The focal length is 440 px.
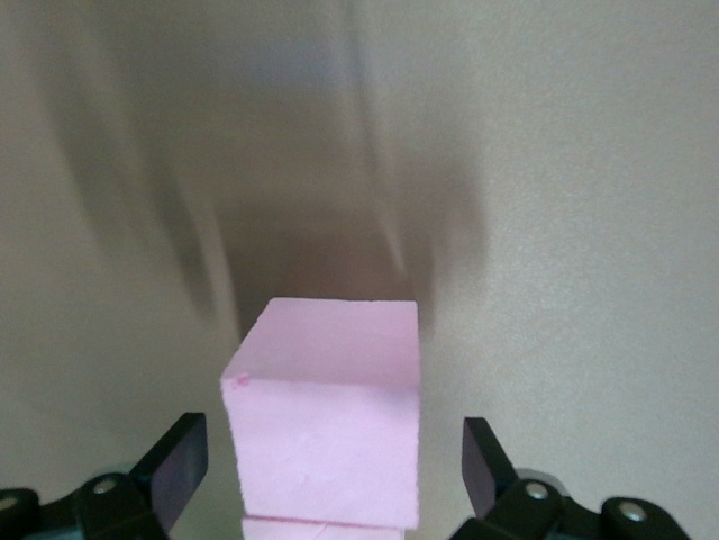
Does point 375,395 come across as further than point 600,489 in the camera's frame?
No

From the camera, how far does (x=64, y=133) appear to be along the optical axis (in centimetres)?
16.9

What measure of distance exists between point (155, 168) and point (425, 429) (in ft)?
0.538

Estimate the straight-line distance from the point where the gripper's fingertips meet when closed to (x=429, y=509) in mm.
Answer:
97

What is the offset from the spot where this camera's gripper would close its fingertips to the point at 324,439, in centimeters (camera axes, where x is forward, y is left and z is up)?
(-2.6, 0.2, 1.0)

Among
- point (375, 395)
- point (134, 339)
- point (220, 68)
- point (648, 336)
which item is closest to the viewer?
point (375, 395)

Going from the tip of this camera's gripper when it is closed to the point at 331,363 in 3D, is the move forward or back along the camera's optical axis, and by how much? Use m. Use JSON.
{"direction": "back", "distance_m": 0.023}

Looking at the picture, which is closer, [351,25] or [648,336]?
[351,25]

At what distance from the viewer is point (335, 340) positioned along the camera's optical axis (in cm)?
15.5

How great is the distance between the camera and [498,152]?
0.156 metres

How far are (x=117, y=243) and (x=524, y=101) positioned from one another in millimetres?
171

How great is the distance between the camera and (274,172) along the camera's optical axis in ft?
0.548

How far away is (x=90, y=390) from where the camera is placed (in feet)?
0.716

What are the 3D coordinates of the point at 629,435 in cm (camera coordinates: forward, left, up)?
(19.5, -12.1, -7.3)

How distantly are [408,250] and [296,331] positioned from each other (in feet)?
0.177

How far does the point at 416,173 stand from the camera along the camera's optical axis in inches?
6.37

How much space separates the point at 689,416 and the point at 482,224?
5.04 inches

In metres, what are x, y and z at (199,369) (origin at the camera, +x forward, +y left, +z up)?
(0.206, 0.078, -0.045)

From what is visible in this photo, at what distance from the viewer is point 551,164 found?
156 mm

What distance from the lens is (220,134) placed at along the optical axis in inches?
6.44

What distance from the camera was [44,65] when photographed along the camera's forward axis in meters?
0.160

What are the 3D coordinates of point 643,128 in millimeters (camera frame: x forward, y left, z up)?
(148, -96, 50)

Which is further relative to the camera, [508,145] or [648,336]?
[648,336]

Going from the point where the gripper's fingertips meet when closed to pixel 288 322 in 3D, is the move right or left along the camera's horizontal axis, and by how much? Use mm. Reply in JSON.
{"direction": "left", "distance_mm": 18}

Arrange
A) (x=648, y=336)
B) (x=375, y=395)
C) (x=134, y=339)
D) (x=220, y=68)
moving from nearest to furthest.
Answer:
(x=375, y=395) → (x=220, y=68) → (x=648, y=336) → (x=134, y=339)

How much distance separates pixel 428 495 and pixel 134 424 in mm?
156

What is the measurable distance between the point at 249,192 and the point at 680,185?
158 mm
